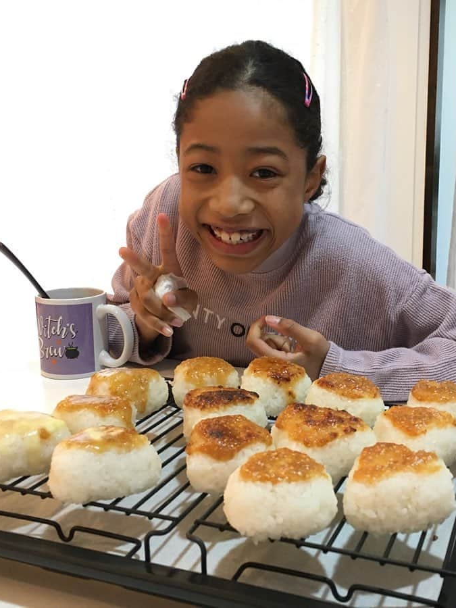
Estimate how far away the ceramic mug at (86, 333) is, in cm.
112.0
